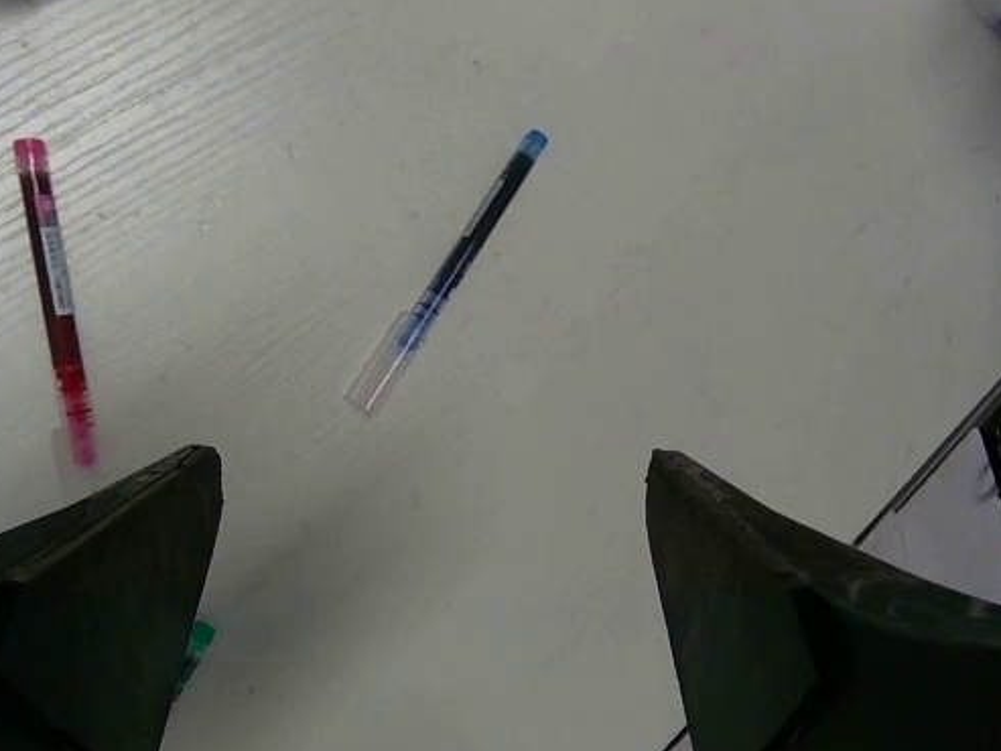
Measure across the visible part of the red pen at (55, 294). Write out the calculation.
True span ~ 11.2 cm
Endpoints: (28, 139), (86, 465)
Apparent span = sqrt((86 - 28)**2 + (465 - 139)**2) = 331 px
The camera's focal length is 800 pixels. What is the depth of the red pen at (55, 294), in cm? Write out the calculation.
Distance = focal length * true span / apparent span = 800 * 11.2 / 331 = 27.1 cm
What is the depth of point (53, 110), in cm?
26.9
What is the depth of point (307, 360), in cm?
31.5
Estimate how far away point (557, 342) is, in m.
0.37
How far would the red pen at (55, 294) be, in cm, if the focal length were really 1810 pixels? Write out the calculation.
Distance = focal length * true span / apparent span = 1810 * 11.2 / 331 = 61.2 cm
